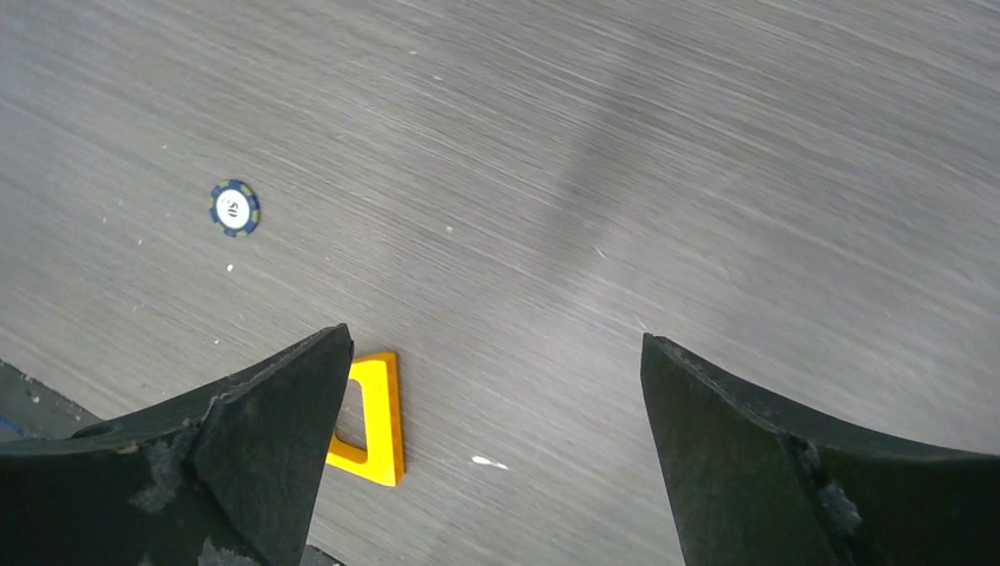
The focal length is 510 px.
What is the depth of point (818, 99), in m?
0.26
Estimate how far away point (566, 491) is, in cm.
34.9
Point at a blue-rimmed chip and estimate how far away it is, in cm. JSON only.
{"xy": [234, 211], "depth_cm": 35.7}
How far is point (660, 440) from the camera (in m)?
0.13
